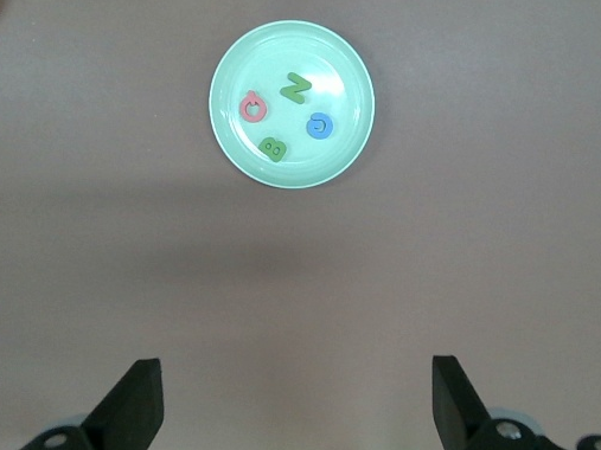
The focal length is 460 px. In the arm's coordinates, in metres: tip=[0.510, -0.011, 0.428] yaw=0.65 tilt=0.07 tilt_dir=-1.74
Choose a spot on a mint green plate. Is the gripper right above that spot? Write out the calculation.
Mint green plate: at (292, 96)
Spot straight below the gripper: (334, 188)
Gap right in the picture: about -0.051 m
Gap up in the picture: about 0.117 m
Picture right, in the arm's axes = (cos(yaw), sin(yaw)) = (cos(0.65), sin(0.65)) = (0.796, 0.605)
Picture up, in the arm's axes = (-sin(yaw), cos(yaw)) = (-0.605, 0.796)
Move = gap right * picture right + gap up * picture up = -0.051 * (0.796, 0.605) + 0.117 * (-0.605, 0.796) = (-0.111, 0.062) m
New position = tip + move = (0.510, -0.011) + (-0.111, 0.062) = (0.399, 0.051) m
Distance to move = sqrt((-0.111)^2 + 0.062^2) = 0.127 m
Lined up (within 0.02 m)? 0.127 >= 0.02, so no
